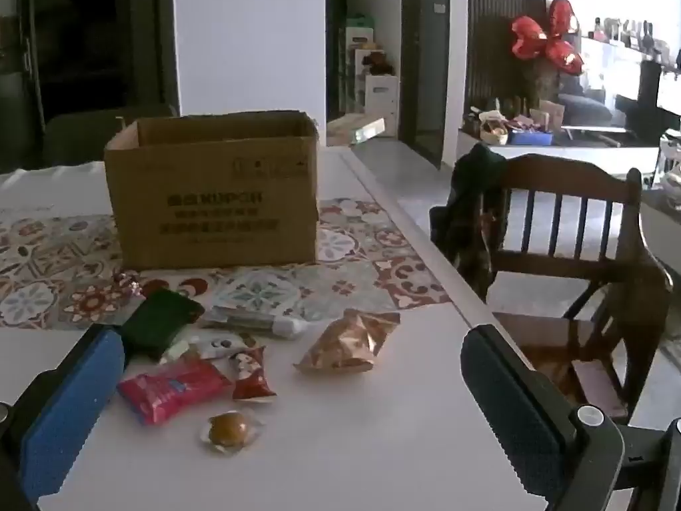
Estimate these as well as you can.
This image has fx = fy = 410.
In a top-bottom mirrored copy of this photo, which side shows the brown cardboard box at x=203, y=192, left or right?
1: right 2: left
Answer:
2
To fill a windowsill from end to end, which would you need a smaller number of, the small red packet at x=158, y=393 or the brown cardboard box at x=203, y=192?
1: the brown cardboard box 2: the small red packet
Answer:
1
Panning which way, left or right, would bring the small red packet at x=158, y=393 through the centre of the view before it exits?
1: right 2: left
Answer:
2
